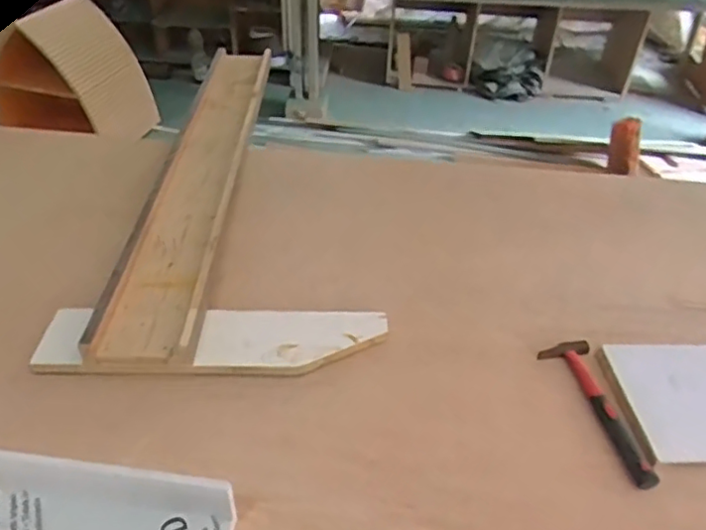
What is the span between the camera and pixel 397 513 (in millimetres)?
740

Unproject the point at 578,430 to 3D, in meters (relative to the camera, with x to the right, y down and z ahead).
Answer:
(0.305, 0.223, 0.825)

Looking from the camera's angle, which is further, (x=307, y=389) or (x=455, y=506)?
(x=307, y=389)

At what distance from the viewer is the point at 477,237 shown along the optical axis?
1.186 meters

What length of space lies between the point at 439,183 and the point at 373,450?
2.360 ft

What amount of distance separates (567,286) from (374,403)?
456 millimetres

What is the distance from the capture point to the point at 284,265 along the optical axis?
1227 mm

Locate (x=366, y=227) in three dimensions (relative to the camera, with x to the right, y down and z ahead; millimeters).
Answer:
(29, -80, 1311)

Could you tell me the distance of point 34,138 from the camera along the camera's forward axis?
1.456 m

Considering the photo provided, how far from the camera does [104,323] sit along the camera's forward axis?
0.909m

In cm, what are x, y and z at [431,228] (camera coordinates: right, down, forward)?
(16.2, -7.4, 125.4)

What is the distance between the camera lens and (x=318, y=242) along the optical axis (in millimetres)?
1268

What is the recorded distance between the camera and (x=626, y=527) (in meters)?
0.717

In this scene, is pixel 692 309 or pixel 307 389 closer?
pixel 307 389

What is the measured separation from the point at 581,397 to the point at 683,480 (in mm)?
164

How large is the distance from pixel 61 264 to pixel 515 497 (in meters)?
0.864

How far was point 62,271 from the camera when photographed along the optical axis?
1.098m

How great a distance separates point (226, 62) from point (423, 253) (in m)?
1.089

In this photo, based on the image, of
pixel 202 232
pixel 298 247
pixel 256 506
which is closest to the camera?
pixel 256 506

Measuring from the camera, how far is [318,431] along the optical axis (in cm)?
81.8

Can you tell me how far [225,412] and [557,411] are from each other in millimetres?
456

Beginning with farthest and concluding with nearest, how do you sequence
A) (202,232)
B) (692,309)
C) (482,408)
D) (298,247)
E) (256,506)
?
1. (298,247)
2. (202,232)
3. (692,309)
4. (482,408)
5. (256,506)

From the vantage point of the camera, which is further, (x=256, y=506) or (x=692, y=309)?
(x=692, y=309)
